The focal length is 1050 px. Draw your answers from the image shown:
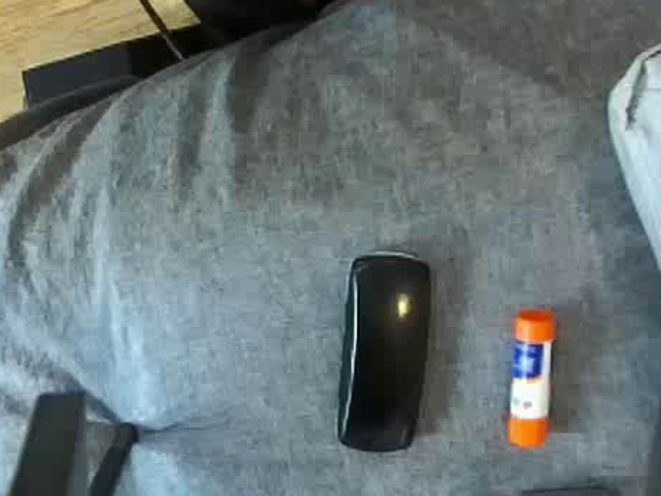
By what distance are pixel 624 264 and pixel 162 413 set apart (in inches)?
14.64

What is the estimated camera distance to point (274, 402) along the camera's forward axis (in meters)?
0.833

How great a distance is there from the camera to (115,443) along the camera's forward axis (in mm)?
864

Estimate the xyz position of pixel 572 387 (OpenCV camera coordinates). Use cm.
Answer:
(17.5, 10.4, 80.5)

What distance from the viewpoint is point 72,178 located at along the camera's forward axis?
91.0cm

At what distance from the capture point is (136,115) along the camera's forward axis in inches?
36.35

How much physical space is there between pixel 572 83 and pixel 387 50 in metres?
0.145

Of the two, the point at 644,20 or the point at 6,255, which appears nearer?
the point at 644,20

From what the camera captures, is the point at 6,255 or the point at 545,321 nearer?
the point at 545,321

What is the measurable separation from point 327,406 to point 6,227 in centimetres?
32.7

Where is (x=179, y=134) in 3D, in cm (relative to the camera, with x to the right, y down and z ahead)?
(-12.8, -9.6, 88.8)

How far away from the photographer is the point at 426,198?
2.705 ft

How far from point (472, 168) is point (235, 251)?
19.1 centimetres

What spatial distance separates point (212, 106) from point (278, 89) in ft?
0.189

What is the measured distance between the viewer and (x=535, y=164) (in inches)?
31.88

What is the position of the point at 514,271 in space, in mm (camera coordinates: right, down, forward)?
(133, 19, 809)

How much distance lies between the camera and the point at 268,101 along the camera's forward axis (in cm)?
87.8

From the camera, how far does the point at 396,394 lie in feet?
2.640

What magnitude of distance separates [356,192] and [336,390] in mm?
155

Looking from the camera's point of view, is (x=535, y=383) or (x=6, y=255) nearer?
(x=535, y=383)

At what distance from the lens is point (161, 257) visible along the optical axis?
0.853 m
